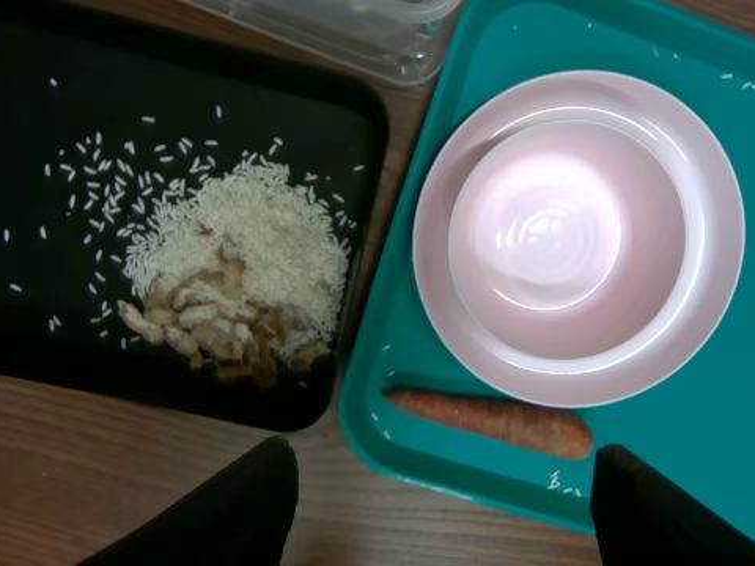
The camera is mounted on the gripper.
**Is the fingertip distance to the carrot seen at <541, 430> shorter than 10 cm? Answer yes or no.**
no

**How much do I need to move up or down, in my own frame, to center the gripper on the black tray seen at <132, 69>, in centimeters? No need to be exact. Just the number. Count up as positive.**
6

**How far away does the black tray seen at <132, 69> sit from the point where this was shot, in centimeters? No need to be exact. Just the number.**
27

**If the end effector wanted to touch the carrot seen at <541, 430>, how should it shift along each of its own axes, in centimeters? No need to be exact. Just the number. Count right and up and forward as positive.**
[6, -13, 16]

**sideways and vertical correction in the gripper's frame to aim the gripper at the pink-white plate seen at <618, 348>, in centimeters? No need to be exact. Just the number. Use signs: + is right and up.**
[10, -10]

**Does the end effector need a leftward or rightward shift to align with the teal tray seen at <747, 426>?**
right

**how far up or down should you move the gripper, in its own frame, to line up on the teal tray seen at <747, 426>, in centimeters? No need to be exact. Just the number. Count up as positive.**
-16

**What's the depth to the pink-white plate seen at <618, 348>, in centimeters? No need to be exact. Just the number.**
30

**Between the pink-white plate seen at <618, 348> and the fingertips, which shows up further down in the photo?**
the fingertips

